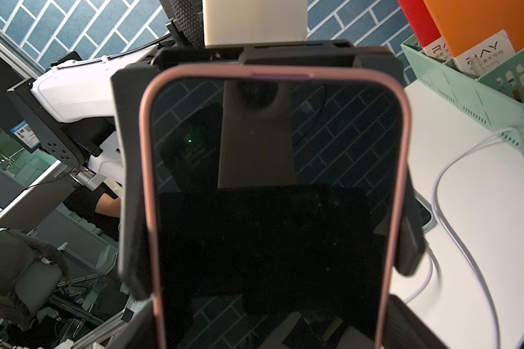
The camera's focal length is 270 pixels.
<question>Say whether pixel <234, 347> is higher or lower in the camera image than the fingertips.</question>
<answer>lower</answer>
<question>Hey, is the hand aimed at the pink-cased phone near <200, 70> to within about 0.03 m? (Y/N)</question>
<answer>N</answer>
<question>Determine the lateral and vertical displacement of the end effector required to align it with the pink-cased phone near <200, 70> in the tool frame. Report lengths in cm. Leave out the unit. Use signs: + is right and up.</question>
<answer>[-1.6, 7.4]</answer>
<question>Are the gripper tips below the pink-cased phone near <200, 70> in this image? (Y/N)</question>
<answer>Y</answer>
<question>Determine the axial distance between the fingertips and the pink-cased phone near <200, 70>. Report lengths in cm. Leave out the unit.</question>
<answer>0.6</answer>
